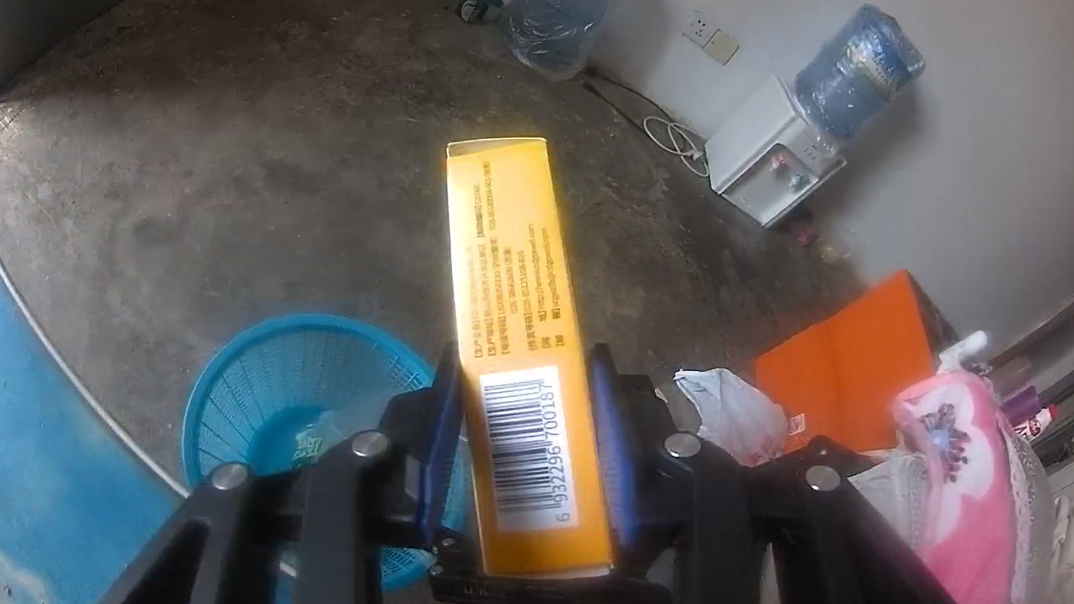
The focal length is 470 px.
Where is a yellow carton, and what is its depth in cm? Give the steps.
Pixel: (519, 306)
Edges: (461, 367), (584, 352)
Apparent size = sqrt((584 - 461)^2 + (367 - 352)^2) = 124 px
Physical size: about 2.8 cm
Depth = focal length * physical size / apparent size = 470 * 2.8 / 124 = 10.6 cm
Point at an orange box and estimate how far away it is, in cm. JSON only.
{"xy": [857, 353], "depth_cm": 68.6}
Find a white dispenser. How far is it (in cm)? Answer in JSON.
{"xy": [773, 160], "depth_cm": 115.8}
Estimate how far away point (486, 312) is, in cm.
11.2
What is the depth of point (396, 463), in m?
0.073
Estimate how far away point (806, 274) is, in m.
1.327
